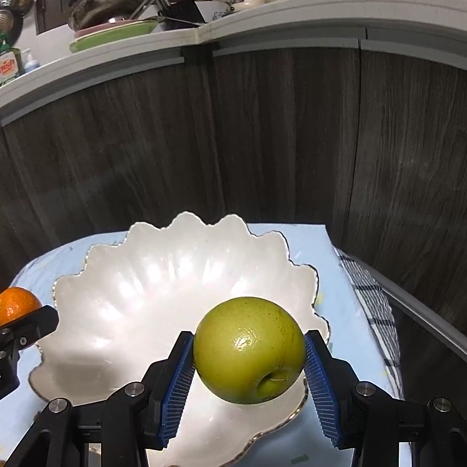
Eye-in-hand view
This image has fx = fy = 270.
Q: what depth is the bowl at (150,287) at
A: 31.9 centimetres
Q: Estimate, in the real 3D scene, the distance from the bowl at (150,287) to the green apple at (248,344).
A: 25.4 centimetres
Q: Guess how far the green apple is from the lens.
A: 9.5 centimetres
Q: I need the width of the green apple.
A: 4.5 centimetres
